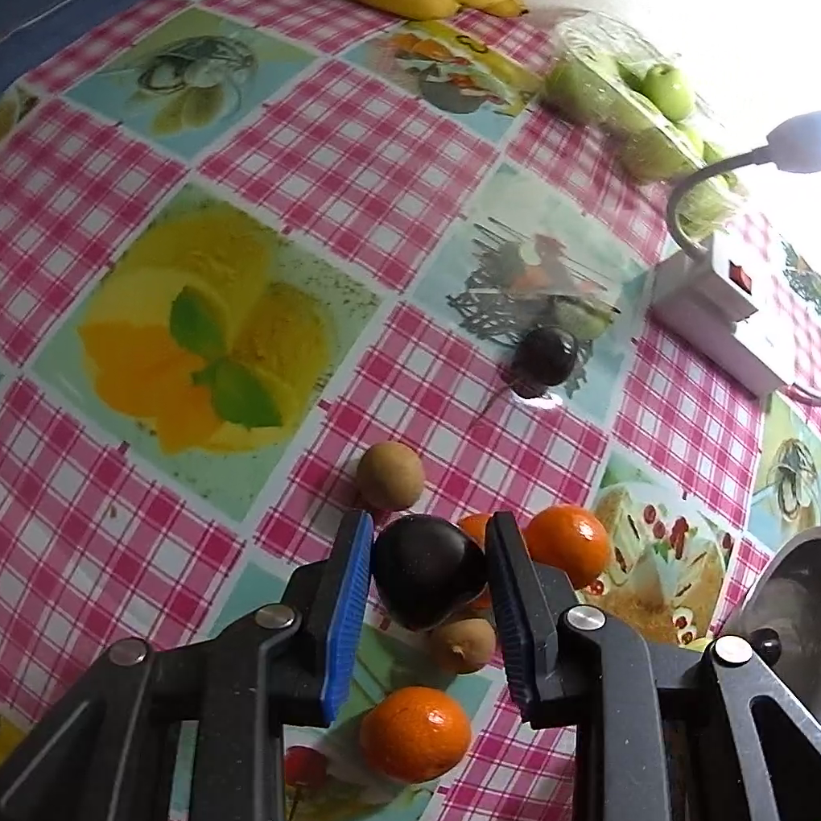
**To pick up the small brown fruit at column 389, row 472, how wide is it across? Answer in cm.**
2.4 centimeters

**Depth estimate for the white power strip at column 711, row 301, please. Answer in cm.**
24.3 centimeters

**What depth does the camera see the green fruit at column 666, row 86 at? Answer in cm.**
28.1 centimeters

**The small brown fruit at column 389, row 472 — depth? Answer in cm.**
17.2 centimeters

